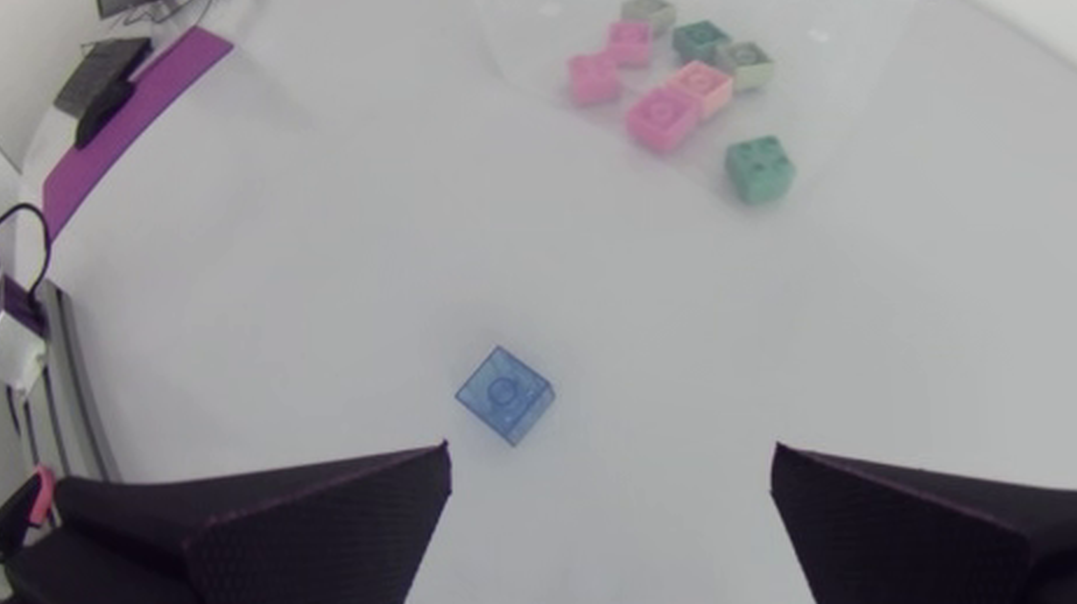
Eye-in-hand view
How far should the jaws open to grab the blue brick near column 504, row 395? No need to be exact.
approximately 0.03 m
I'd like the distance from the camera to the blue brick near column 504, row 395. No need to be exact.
approximately 0.23 m
